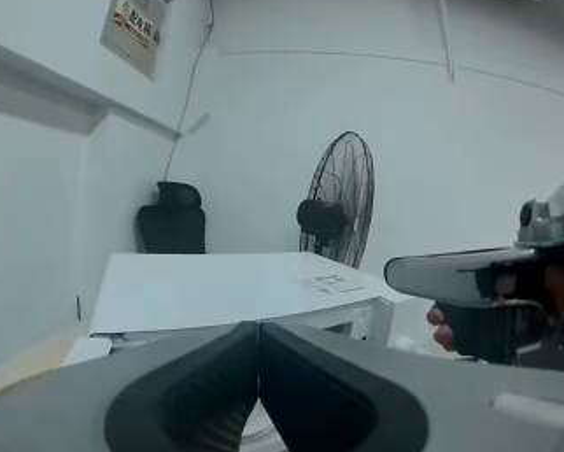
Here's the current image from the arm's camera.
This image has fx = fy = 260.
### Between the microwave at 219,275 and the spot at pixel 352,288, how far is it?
8.1 inches.

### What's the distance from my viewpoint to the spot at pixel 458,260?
6.2 inches.

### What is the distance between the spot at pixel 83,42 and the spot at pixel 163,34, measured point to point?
25.6 inches.

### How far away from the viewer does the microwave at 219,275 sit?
15.9 inches.

